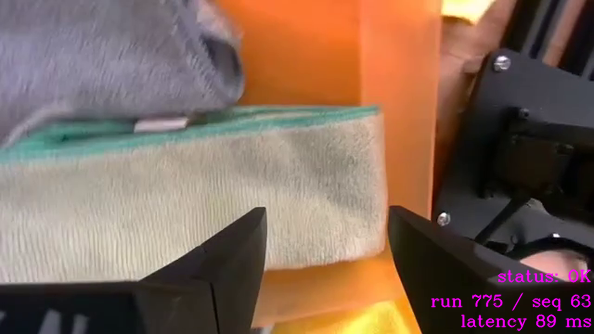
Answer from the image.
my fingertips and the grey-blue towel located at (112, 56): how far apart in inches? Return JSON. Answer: {"result_in": 4.6}
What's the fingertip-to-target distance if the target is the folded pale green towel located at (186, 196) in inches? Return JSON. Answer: {"result_in": 3.0}
